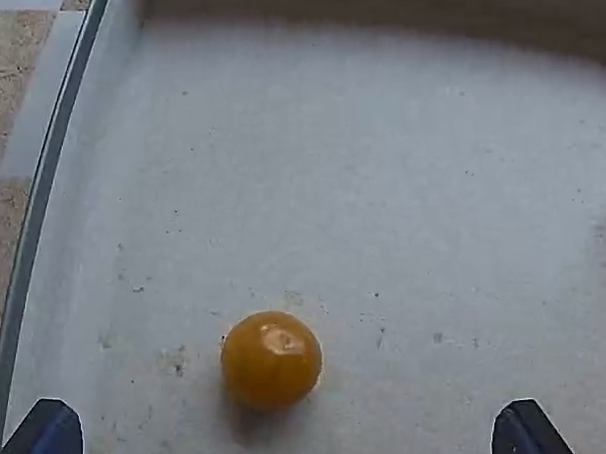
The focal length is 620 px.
| the yellow tomato near column 272, row 358 aperture needed | 2.2 cm |
| the tray vs the yellow tomato near column 272, row 358 nearer | The yellow tomato |
| point-to-point distance the tray near column 393, row 129–the yellow tomato near column 272, row 358 | 7.6 cm |
